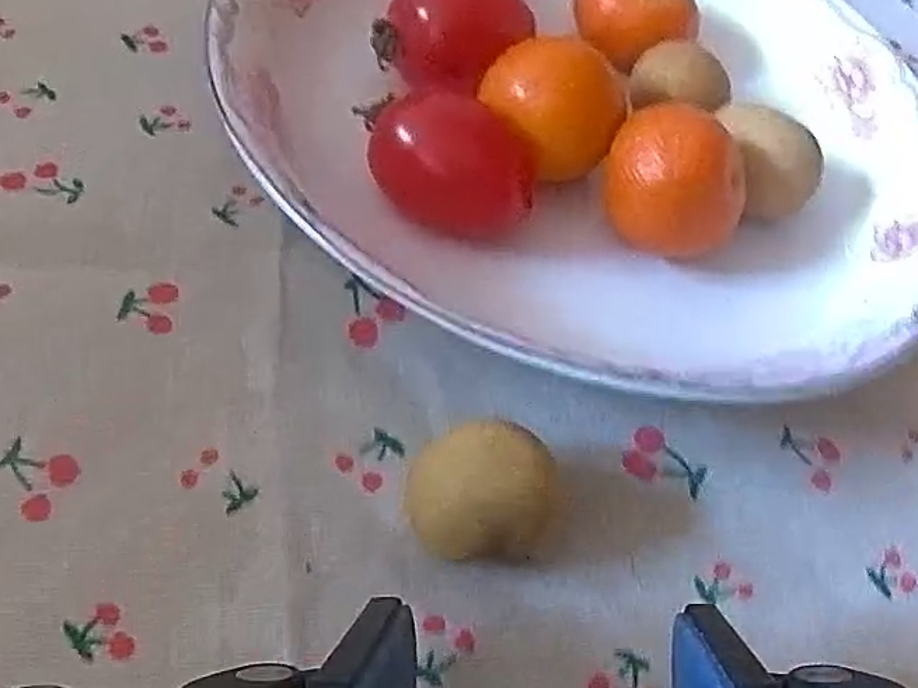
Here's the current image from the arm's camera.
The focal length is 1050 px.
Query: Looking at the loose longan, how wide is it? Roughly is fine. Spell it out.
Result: Three centimetres.
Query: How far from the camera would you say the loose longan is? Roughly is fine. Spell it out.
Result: Eighteen centimetres.
